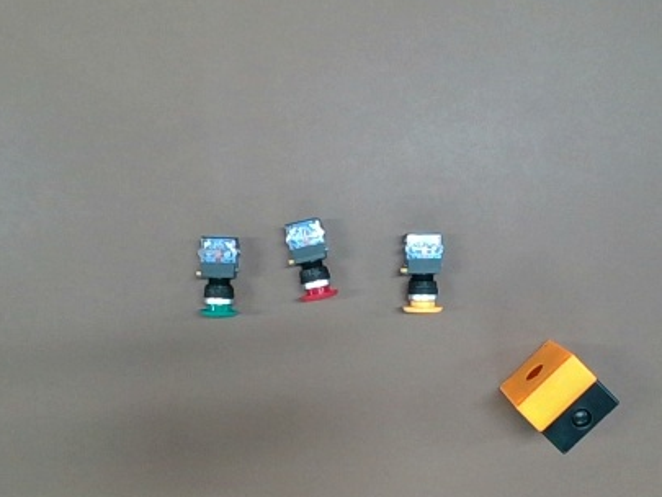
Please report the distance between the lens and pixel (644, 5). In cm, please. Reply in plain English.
In camera coordinates, pixel (644, 5) has a depth of 61.1 centimetres.
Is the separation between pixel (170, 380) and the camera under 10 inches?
no
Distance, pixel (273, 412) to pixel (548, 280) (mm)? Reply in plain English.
The Euclidean distance from pixel (273, 412) to pixel (548, 280) measures 312 millimetres.
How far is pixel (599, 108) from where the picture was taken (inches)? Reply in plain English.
The camera is separated from pixel (599, 108) by 24.3 inches.
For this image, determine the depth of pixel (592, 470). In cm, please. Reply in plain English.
Seen from the camera, pixel (592, 470) lies at a depth of 63.7 centimetres.
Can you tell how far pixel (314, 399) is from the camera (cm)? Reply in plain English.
The distance from the camera to pixel (314, 399) is 64.6 centimetres.
